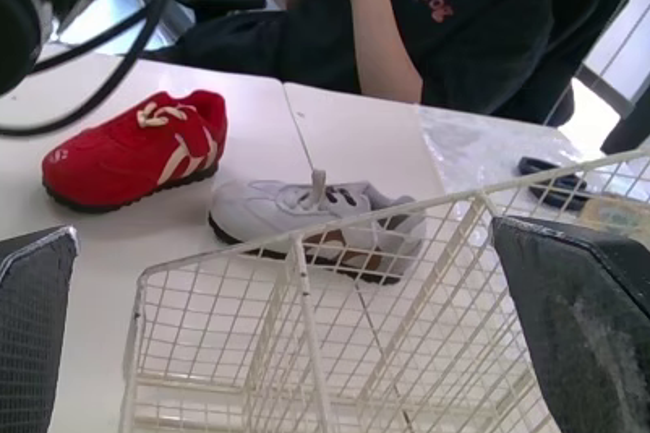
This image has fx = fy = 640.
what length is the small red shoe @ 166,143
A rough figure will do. approximately 6 inches
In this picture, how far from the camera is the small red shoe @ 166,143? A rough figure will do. approximately 19 inches
